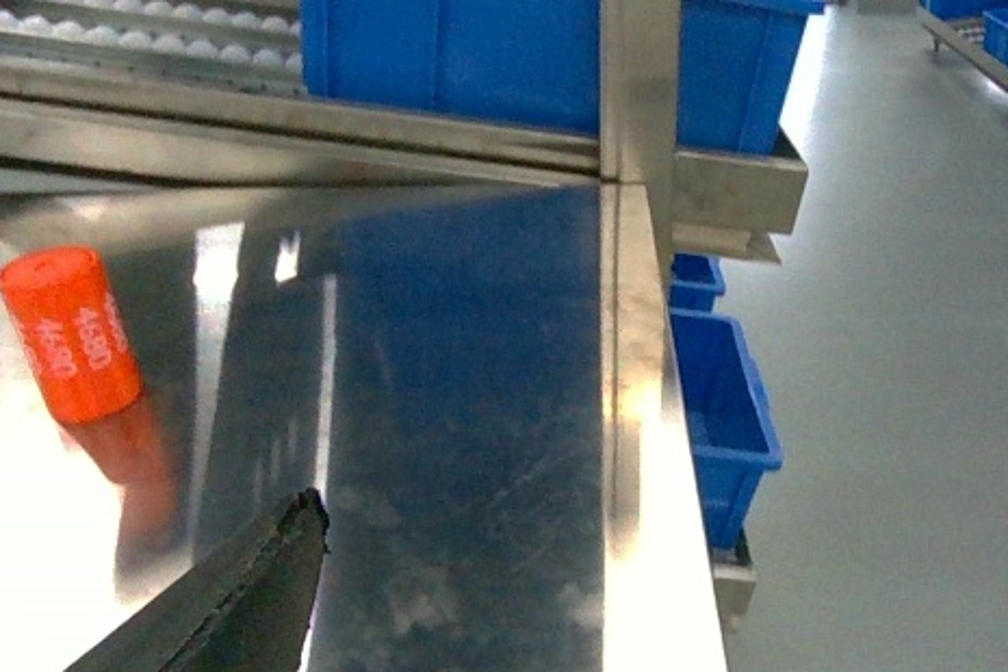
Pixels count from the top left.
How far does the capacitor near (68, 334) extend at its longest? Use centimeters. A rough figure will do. 9 cm.
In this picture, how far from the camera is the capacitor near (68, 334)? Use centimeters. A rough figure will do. 44 cm.
